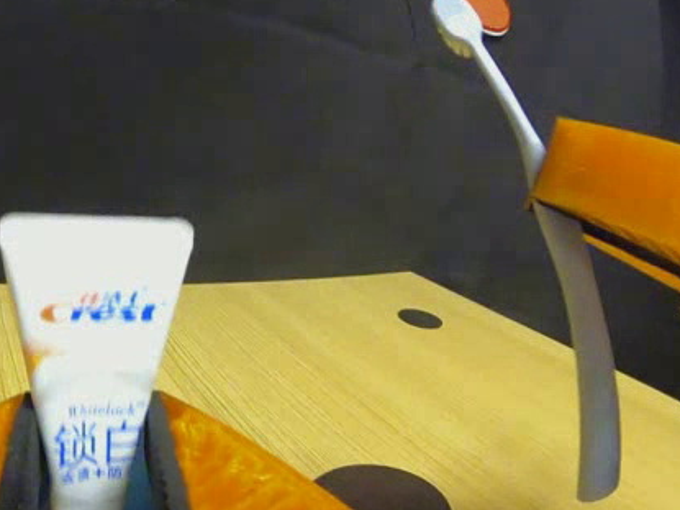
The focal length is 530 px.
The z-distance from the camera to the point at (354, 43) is 0.563 m.
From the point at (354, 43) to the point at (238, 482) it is 0.562 m.
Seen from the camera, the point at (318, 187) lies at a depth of 0.625 m.
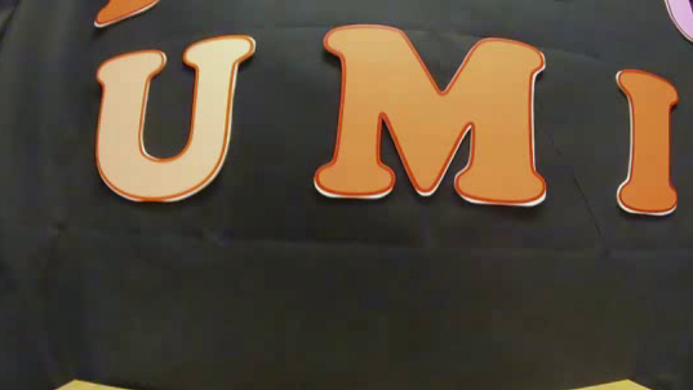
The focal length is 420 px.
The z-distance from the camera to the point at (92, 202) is 0.625 m.
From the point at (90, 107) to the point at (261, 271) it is 0.470 m.
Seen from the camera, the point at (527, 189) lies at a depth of 0.625 m.
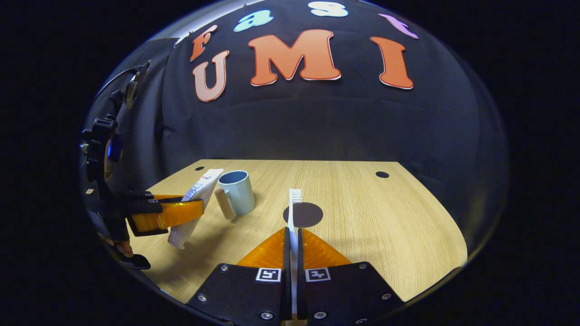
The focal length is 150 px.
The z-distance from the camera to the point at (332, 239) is 0.231 m.
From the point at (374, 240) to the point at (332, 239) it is 0.082 m.
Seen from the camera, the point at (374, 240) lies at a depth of 0.207 m.
